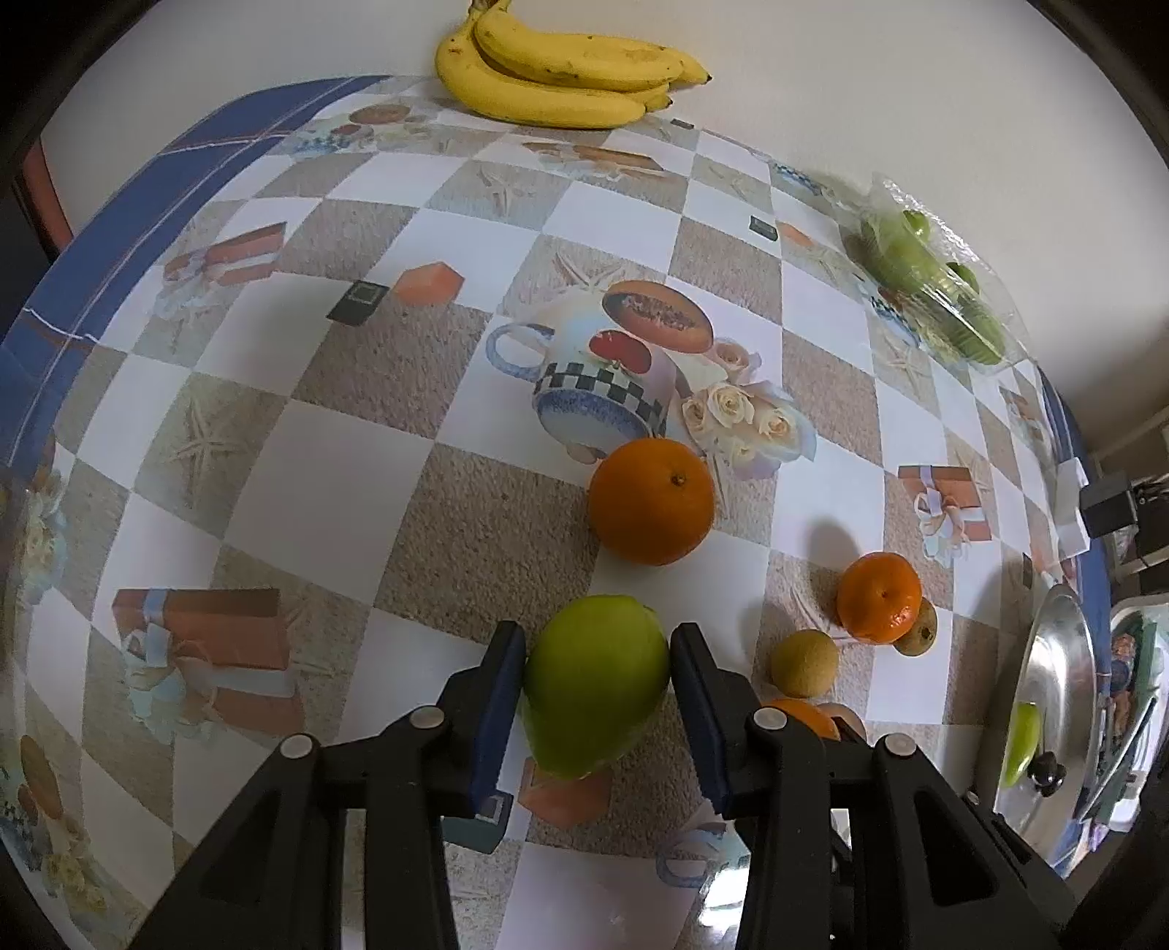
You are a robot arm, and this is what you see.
Q1. Which way, right or left, should the view swing so the shot moves off the green fruit at 598,664 and onto the small yellow fruit at 805,661?
A1. Right

Q2. If someone meant to list the green fruit at 598,664 and the small yellow fruit at 805,661 from right to left but mistakenly went left to right, which would they name first, the green fruit at 598,664 or the small yellow fruit at 805,661?
A2. The green fruit

